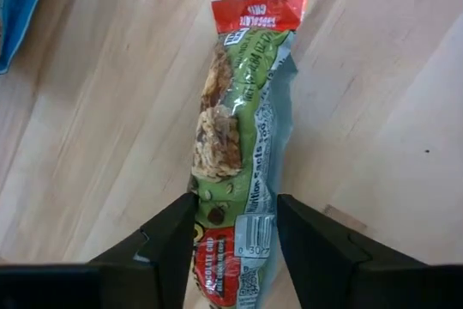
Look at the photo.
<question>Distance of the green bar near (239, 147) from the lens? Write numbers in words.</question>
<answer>Ninety millimetres.</answer>
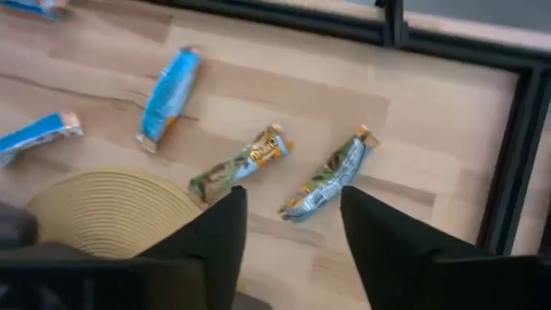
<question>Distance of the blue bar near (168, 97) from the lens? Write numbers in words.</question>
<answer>Three hundred eighteen millimetres.</answer>
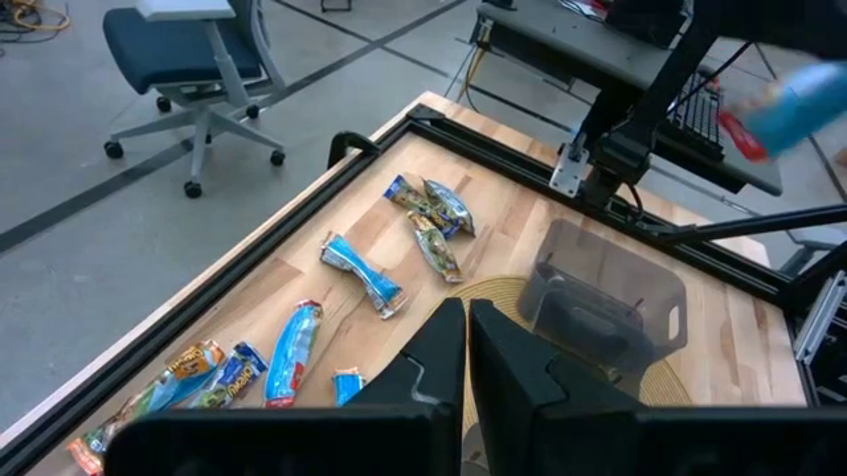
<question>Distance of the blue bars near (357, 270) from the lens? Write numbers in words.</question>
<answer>Five hundred twenty-three millimetres.</answer>
